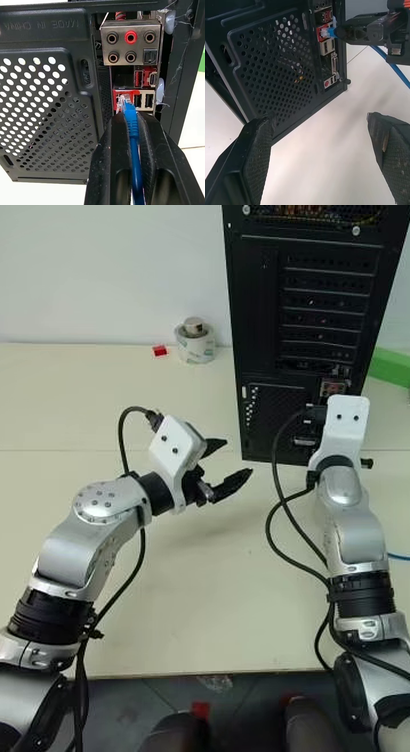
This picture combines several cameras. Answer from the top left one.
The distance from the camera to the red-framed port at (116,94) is 13.3 cm.
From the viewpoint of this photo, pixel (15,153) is 18.3 cm away.
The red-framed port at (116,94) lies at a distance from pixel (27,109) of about 7.6 cm.
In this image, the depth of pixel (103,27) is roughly 10.5 cm.
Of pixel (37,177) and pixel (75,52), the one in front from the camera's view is pixel (75,52).
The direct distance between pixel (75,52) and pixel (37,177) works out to 16.7 cm.
